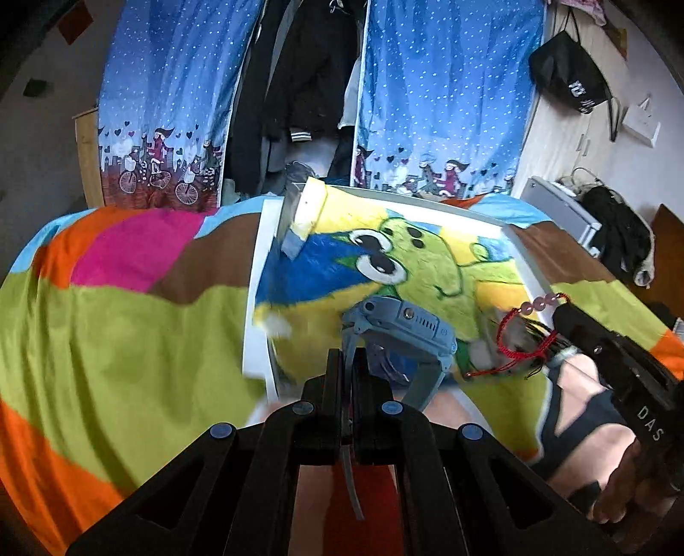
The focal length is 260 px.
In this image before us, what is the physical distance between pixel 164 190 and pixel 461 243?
99.8cm

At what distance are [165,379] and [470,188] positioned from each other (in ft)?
3.240

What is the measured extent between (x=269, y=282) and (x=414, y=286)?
0.517 feet

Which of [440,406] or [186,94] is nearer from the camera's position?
[440,406]

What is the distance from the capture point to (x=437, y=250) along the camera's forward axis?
1.068 feet

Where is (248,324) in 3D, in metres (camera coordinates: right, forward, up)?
(-0.080, 0.210, -0.031)

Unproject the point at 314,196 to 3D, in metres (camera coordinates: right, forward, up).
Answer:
(-0.034, 0.296, 0.109)

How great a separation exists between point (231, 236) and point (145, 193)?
0.831 meters

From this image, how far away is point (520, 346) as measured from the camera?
0.179 metres

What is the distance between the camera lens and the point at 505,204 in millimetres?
515

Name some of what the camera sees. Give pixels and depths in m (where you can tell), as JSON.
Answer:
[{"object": "blue-grey watch", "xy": [406, 327], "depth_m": 0.113}, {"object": "small grey-and-yellow box", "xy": [302, 214], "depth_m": 0.294}, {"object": "white tray", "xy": [257, 274]}, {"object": "bright patchwork cover", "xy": [128, 325], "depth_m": 0.198}]

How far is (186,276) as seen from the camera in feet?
0.909

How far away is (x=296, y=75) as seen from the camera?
0.598m

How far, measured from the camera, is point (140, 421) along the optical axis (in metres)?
0.152

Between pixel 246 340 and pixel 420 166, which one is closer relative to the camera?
pixel 246 340

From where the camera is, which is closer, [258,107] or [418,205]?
[418,205]

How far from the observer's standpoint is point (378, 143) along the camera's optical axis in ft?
2.471

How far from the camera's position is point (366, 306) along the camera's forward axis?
0.115 m
